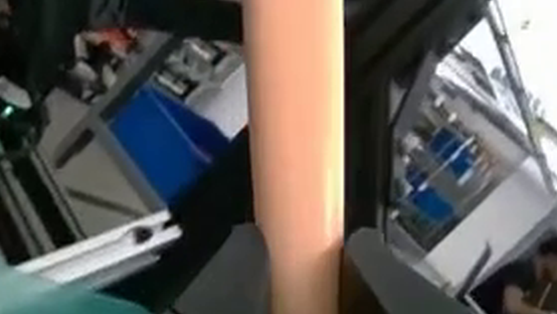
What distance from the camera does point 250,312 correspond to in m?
0.07

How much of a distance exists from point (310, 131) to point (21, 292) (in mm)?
236

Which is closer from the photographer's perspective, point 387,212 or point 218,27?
point 387,212

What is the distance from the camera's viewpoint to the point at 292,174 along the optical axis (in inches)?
3.65

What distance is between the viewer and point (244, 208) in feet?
1.09

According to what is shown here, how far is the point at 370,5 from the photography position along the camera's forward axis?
1.080 ft

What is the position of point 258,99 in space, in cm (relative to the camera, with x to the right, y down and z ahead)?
(-0.3, -0.8, 9.2)

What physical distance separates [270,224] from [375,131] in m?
0.22

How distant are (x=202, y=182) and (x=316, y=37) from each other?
0.27 m

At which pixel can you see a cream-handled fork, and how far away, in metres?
[294, 127], 0.092 metres

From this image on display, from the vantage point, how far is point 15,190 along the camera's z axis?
0.44 meters

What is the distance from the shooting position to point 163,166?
6.203 feet

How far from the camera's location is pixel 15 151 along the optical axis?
47.2 cm

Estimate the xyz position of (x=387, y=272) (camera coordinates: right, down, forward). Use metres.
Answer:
(0.014, 0.015, 0.087)

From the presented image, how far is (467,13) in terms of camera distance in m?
0.31

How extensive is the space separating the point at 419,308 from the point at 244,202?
259 mm
